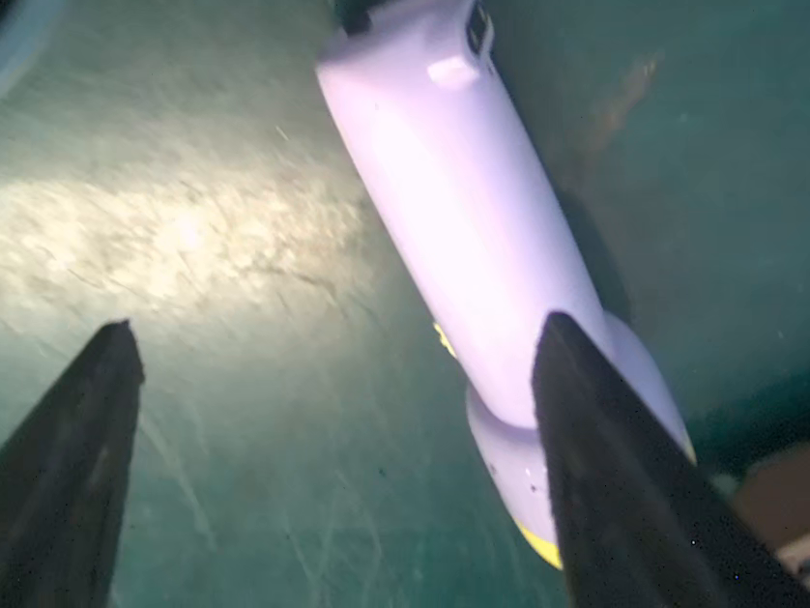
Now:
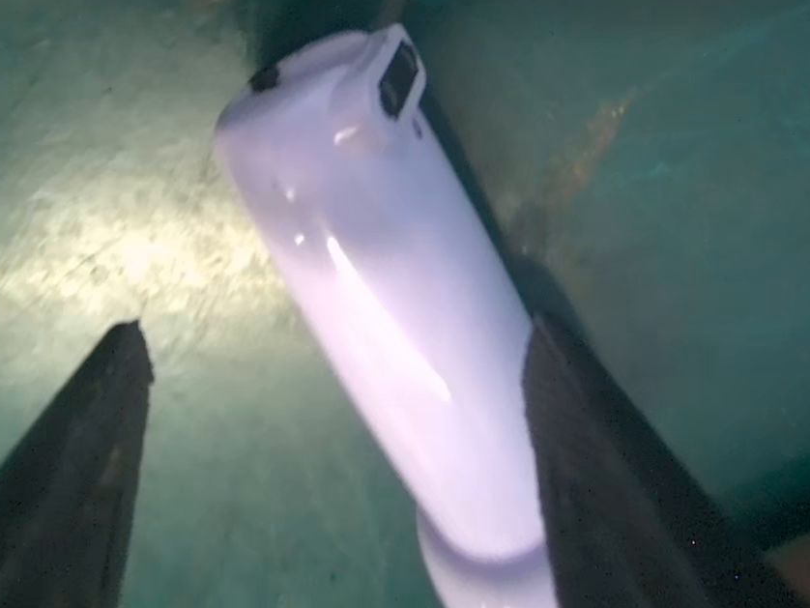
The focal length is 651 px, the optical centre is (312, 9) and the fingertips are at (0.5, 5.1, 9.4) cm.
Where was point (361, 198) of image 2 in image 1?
[445, 125]
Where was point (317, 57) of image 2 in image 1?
[404, 8]
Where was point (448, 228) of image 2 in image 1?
[511, 158]
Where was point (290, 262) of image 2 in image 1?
[375, 179]
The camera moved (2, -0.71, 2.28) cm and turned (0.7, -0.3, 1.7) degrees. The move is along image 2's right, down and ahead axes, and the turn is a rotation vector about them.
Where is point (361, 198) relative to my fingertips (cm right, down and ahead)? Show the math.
Match in image 1: (445, 125)
Lens distortion: small
Corrected for the turn = (445, 125) rotated by (-0.7, 0.3, -1.7) degrees = (452, 129)
Disparity in x = 452 - 361 = 91 px
Pixels from centre = 452 - 312 = 140 px
Depth = (focal length × move right - pixels from centre × move ahead) / disparity = (651 × 2 - 140 × 2.28) / 91 = (1302 - 319.2) / 91 = 982.8 / 91 = 10.8 cm
Right of the camera ≈ 0.8 cm
Down from the camera ≈ 2.9 cm
Offset = (right, down, depth) - fingertips = (0.8, 2.9, 10.8) - (0.5, 5.1, 9.4) = (0.3, -2.2, 1.4) cm
Would closing now pinch that exact spot? no
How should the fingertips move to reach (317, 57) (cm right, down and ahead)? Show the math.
Match in image 1: (404, 8)
Lens distortion: small
Corrected for the turn = (404, 8) rotated by (-0.7, 0.3, -1.7) degrees = (408, 13)
Disparity in x = 408 - 317 = 91 px
Pixels from centre = 408 - 312 = 96 px
Depth = (focal length × move right - pixels from centre × move ahead) / disparity = (651 × 2 - 96 × 2.28) / 91 = (1302 - 218.88) / 91 = 1083.12 / 91 = 11.9 cm
Right of the camera = (x - centre x) × depth / focal length = (317 - 312) × 11.9 / 651 = 0.1 cm
Down from the camera = (y - centre y) × depth / focal length = (57 - 9) × 11.9 / 651 = 0.9 cm
Offset = (right, down, depth) - fingertips = (0.1, 0.9, 11.9) - (0.5, 5.1, 9.4) = (-0.4, -4.2, 2.5) cm
Would closing now pinch that exact spot? no
